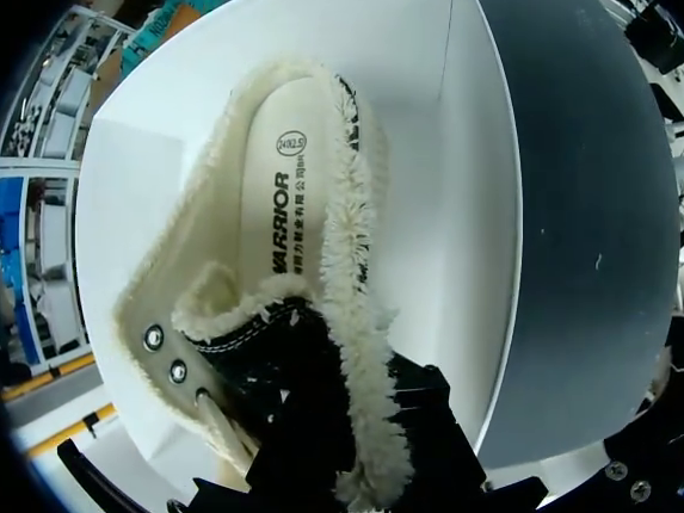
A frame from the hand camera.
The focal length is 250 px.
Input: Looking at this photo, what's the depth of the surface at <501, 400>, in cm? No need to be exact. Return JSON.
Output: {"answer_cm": 18}
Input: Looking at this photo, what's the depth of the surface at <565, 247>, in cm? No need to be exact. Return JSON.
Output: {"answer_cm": 15}
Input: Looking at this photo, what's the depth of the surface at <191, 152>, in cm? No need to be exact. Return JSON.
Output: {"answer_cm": 25}
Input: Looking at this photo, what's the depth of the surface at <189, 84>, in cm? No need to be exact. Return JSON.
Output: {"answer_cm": 13}
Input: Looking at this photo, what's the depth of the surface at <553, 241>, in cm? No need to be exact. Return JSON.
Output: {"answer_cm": 16}
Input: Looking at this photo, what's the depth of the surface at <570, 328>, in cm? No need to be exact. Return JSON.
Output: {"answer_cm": 15}
